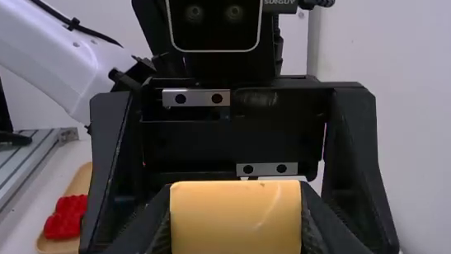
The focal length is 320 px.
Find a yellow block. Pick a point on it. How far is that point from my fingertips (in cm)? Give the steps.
Where the fingertips would meet: at (235, 201), depth ~ 9.5 cm
Yellow block: at (228, 223), depth ~ 7.7 cm
Ahead = object depth - fingertip depth = 7.7 - 9.5 = -1.8 cm
Right of the fingertips ~ -0.2 cm
Down from the fingertips ~ -0.1 cm
Distance = sqrt(ahead**2 + right**2 + down**2) = sqrt((-1.8)**2 + (-0.2)**2 + (-0.1)**2) = 1.8 cm
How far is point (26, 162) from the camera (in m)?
0.710
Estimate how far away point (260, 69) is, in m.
0.173
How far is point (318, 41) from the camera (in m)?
0.855
